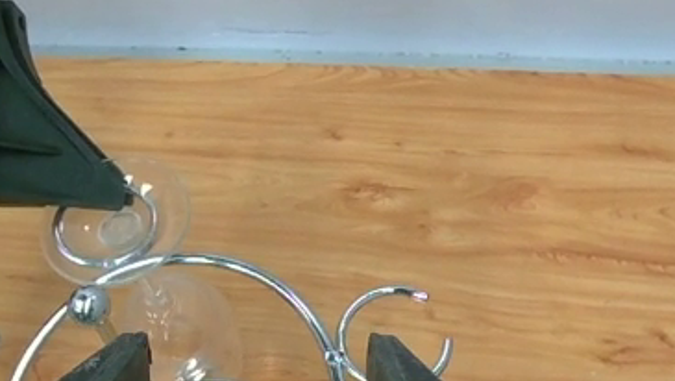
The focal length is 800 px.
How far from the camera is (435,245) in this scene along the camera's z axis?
0.624 m

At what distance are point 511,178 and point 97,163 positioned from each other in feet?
1.285

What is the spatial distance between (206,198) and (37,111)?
315 mm

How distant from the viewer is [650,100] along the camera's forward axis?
27.66 inches

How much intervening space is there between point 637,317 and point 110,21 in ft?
1.835

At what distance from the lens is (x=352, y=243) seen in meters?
0.630

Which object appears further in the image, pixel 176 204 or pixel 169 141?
pixel 169 141

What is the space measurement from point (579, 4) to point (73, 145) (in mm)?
508

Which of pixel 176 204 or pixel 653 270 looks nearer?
pixel 176 204

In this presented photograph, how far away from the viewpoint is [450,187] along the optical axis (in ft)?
2.161

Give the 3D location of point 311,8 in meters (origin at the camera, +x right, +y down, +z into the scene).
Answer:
(-0.026, -0.168, 0.756)

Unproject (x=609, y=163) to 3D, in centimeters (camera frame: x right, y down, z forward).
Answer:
(21.9, -2.1, 66.3)

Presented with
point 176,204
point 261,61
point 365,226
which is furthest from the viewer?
point 261,61

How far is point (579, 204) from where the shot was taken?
64.0cm

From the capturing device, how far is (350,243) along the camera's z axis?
63.0 cm

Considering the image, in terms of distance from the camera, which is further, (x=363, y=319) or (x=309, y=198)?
(x=309, y=198)

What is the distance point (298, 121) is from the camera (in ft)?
2.350

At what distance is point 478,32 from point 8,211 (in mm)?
452

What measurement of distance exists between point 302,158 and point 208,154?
84mm

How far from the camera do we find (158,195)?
368mm

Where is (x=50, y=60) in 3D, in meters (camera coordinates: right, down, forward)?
(-0.290, -0.131, 0.795)

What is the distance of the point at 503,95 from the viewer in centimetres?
71.9

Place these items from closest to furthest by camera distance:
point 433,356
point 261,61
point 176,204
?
point 176,204 < point 433,356 < point 261,61
